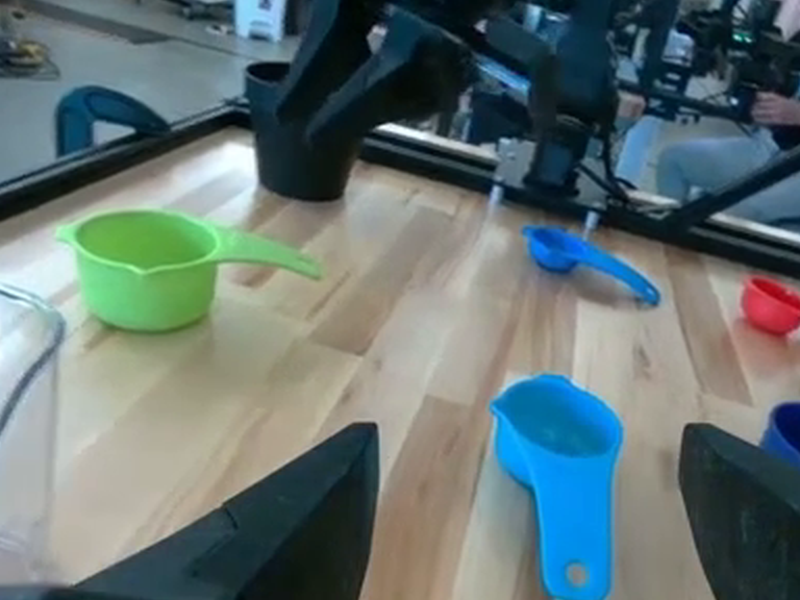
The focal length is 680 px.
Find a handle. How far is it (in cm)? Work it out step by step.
Location: (244, 248)
Opposite edges: (217, 244), (315, 261)
Size in the image = √((315 − 217)² + (261 − 244)²) = 99 px
True size ≈ 6.0 cm
Depth = focal length × true size / size in the image = 680 × 6.0 / 99 = 41.2 cm
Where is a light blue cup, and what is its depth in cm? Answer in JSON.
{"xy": [559, 428], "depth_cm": 37.0}
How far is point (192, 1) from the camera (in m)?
5.03
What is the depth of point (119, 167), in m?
0.58
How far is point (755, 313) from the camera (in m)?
0.59
